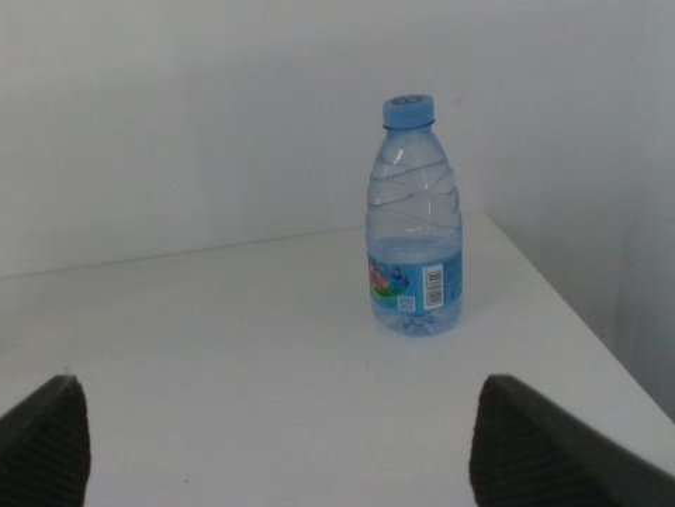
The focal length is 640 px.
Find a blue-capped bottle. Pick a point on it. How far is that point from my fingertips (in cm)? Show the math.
Where the fingertips would meet: at (282, 422), depth ≈ 11.9 cm
Blue-capped bottle: at (414, 224), depth ≈ 41.3 cm
Ahead = object depth - fingertip depth = 41.3 - 11.9 = 29.4 cm
Right of the fingertips ≈ 10.2 cm
Down from the fingertips ≈ -4.9 cm
Distance = √(ahead² + right² + down²) = √(29.4² + 10.2² + (-4.9)²) = 31.5 cm
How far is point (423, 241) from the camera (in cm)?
41.5
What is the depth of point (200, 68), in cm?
57.1
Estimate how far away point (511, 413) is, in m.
0.103
